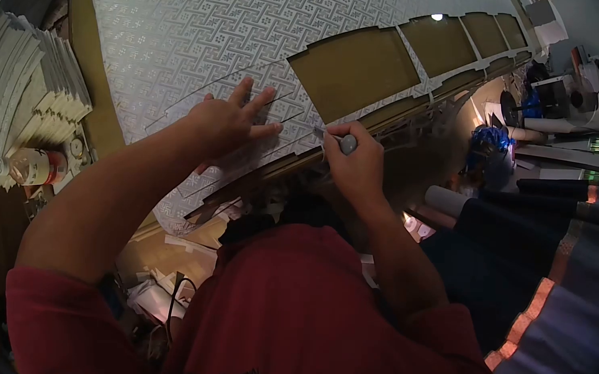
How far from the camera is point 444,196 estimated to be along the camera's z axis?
5.021 ft

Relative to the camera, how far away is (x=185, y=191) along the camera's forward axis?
391 mm

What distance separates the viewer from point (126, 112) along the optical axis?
0.349 m

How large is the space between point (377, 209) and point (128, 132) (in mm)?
427

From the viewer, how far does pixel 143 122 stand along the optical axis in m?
0.358

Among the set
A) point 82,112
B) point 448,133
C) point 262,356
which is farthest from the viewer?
point 448,133

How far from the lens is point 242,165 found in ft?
1.309

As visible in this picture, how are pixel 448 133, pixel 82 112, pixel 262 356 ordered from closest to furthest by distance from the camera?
1. pixel 262 356
2. pixel 82 112
3. pixel 448 133

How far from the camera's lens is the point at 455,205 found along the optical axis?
1421 millimetres

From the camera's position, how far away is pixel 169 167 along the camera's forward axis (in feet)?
0.756

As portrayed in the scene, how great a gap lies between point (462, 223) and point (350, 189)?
49.44 inches

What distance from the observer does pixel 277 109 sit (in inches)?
15.87

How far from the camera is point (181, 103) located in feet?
1.215

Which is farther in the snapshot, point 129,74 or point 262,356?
point 129,74

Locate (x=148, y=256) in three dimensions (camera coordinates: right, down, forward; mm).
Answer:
(-880, 435, 1220)

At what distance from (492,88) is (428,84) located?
7.119ft

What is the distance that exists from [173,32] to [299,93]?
27.2 cm

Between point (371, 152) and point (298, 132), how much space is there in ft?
0.487

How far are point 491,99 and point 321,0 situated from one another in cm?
226.7

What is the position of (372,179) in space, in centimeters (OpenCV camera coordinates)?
(9.8, -0.9, 32.1)

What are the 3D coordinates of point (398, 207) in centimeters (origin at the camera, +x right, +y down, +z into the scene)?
(64.3, 14.2, 150.3)

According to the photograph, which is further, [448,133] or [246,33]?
[448,133]
